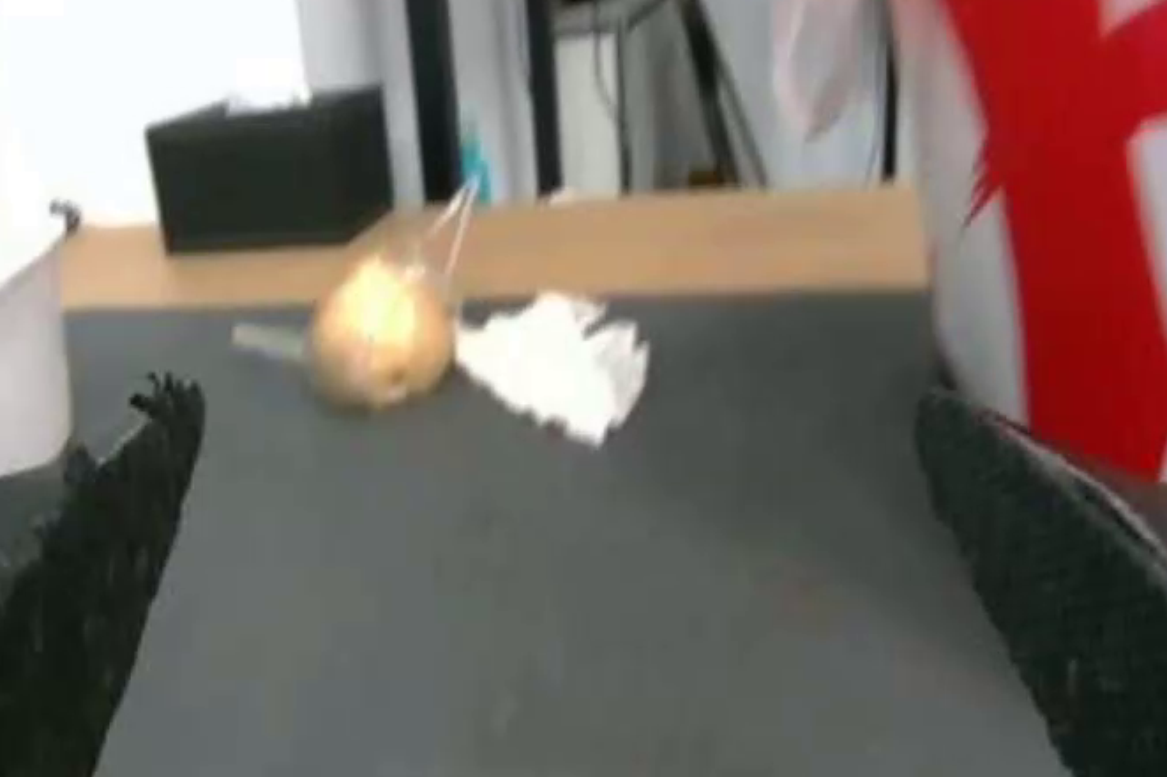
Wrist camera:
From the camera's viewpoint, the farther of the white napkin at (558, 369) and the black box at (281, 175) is the black box.
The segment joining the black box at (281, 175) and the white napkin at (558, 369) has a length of 41.0 centimetres.
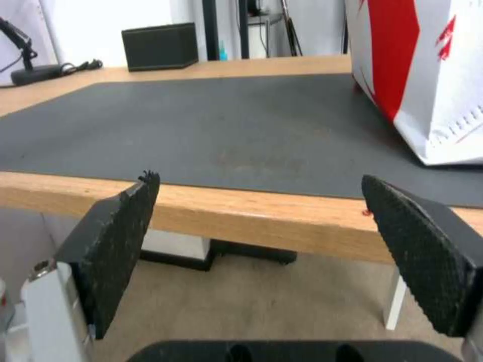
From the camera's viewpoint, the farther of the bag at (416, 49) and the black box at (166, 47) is the black box.
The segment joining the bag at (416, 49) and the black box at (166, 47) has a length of 68.8 centimetres.
